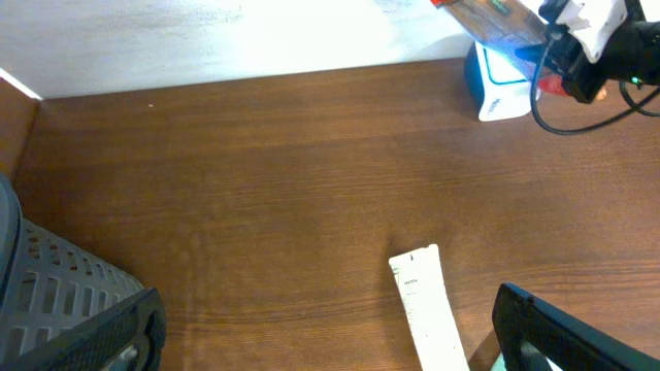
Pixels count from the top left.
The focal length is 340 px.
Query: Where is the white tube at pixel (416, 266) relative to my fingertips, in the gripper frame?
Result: right 11.1 cm, down 21.7 cm and forward 27.9 cm
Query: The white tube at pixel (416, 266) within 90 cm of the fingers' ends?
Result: yes
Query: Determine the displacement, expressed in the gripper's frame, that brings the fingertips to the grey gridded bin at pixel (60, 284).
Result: left 22.5 cm, down 12.3 cm and forward 14.0 cm
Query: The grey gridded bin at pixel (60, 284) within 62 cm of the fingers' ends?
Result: yes
